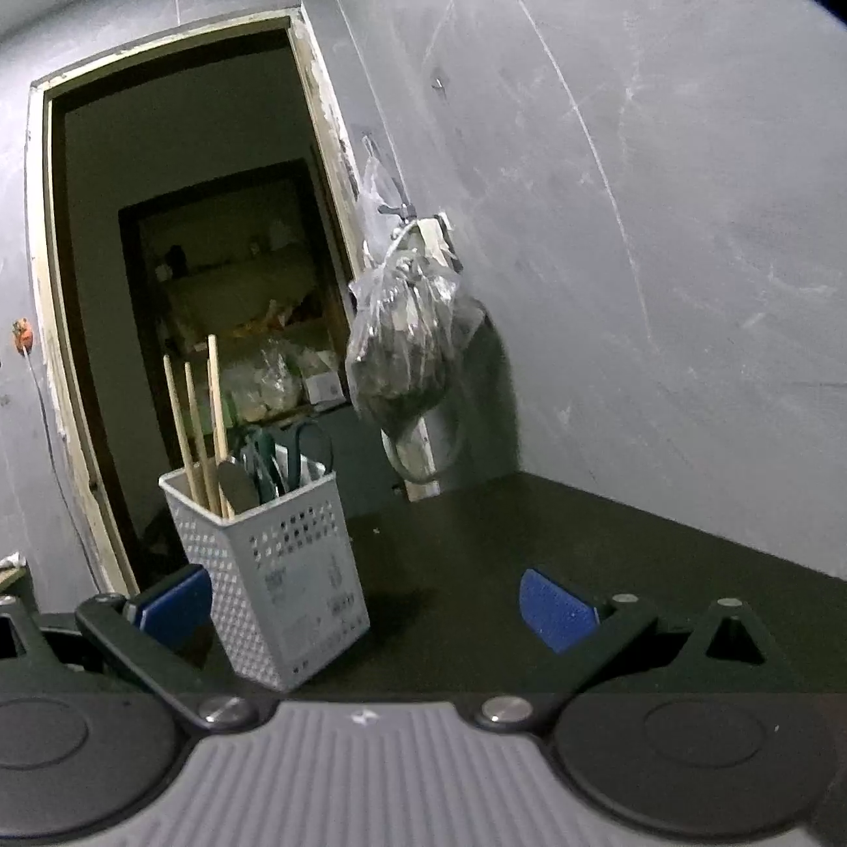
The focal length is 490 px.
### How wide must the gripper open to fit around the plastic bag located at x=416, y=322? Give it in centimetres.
About 23.4 centimeters.

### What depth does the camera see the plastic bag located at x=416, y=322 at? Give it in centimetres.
About 69.7 centimeters.

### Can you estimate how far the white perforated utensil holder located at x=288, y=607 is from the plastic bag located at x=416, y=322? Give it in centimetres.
About 49.0 centimeters.

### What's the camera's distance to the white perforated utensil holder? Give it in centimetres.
About 33.5 centimeters.

